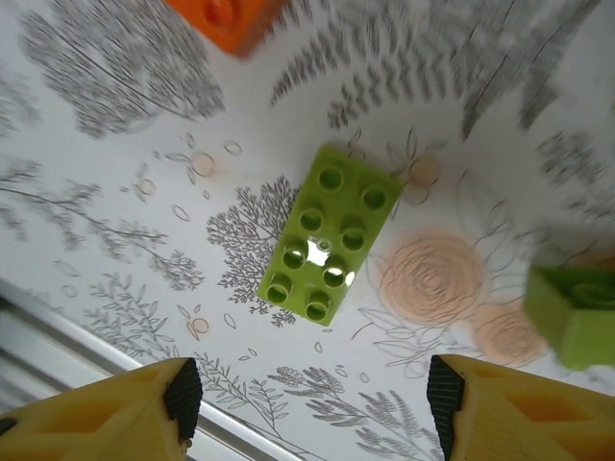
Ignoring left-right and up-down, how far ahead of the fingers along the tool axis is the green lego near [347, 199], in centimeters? 5.2 centimeters or so.
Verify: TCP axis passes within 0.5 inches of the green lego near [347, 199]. no
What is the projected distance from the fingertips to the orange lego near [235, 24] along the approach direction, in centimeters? The orange lego near [235, 24]: 5.2 centimeters.
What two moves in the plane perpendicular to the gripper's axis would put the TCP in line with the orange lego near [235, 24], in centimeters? Move 2.2 centimeters left and 8.0 centimeters up.
